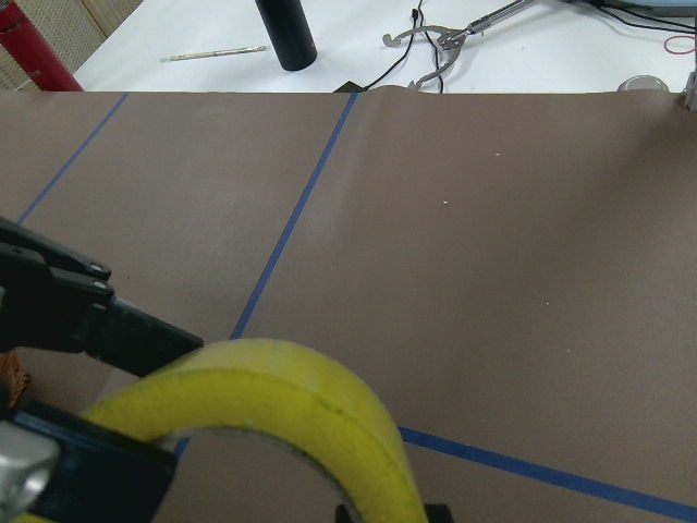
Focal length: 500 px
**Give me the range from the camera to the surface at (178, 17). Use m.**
1.168 metres

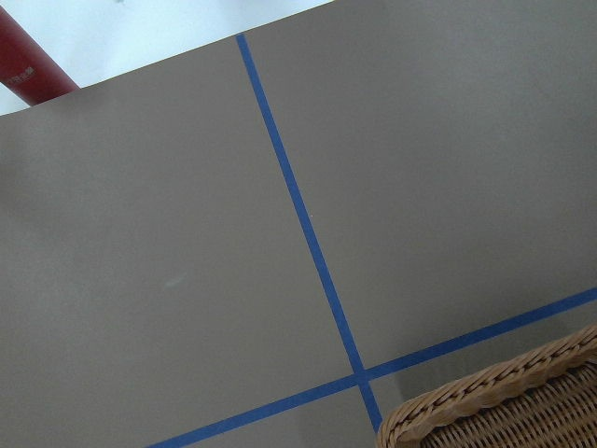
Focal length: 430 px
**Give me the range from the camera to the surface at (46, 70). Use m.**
0.526 metres

